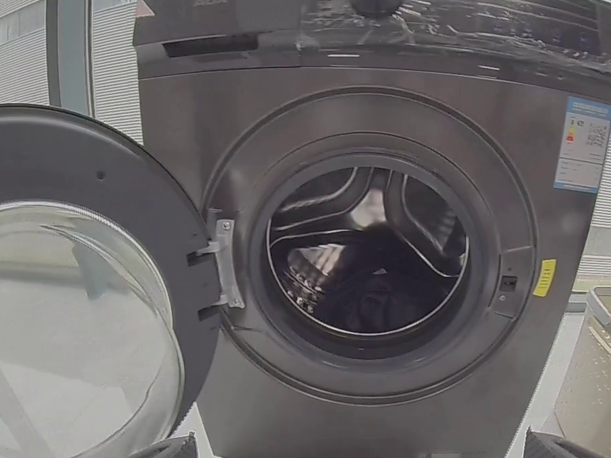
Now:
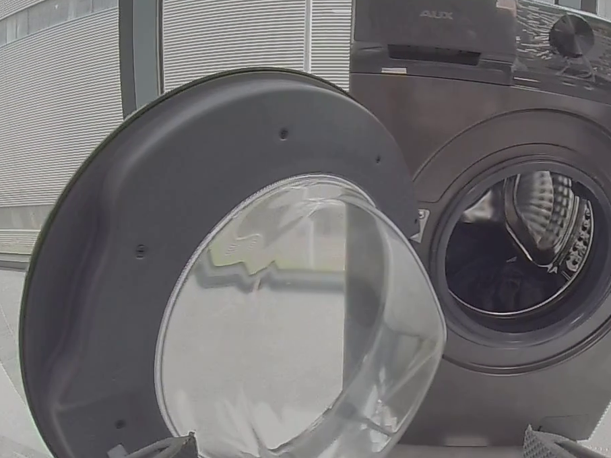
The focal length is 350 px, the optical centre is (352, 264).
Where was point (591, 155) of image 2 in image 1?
[430, 142]
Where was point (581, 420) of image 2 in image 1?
[480, 456]
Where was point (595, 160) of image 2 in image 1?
[436, 148]
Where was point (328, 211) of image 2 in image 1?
[24, 234]
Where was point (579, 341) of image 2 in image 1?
[454, 371]
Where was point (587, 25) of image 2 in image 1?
out of view
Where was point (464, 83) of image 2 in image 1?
[248, 72]
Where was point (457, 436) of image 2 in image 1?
out of view
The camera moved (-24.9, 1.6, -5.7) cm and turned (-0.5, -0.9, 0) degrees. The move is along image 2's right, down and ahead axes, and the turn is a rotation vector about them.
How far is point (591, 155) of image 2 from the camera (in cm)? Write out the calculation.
Match in image 1: (430, 142)
Lens distortion: too large to triangulate
Depth by eye ≈ 42.9 cm
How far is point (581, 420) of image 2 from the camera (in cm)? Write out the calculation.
Match in image 1: (480, 456)
Lens distortion: too large to triangulate
Depth by eye ≈ 64.1 cm
